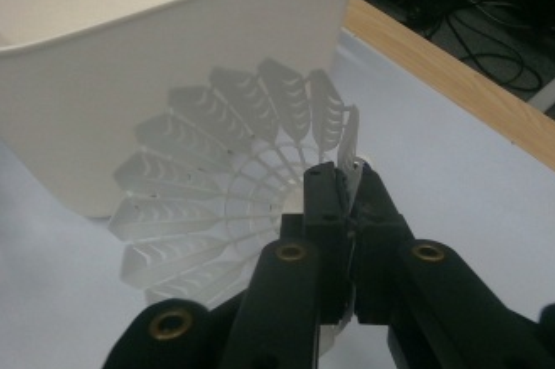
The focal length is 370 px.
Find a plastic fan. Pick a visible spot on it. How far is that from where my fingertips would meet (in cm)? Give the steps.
Where the fingertips would meet: pixel (330, 196), depth ≈ 11.2 cm
Plastic fan: pixel (245, 128), depth ≈ 16.8 cm
Ahead = object depth - fingertip depth = 16.8 - 11.2 = 5.6 cm
Right of the fingertips ≈ -3.4 cm
Down from the fingertips ≈ -2.8 cm
Total distance = sqrt(ahead^2 + right^2 + down^2) = sqrt(5.6^2 + (-3.4)^2 + (-2.8)^2) = 7.1 cm
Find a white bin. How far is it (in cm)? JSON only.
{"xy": [75, 44], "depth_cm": 14.3}
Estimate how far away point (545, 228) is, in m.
0.291
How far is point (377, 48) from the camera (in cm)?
44.0
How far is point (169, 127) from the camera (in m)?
0.149
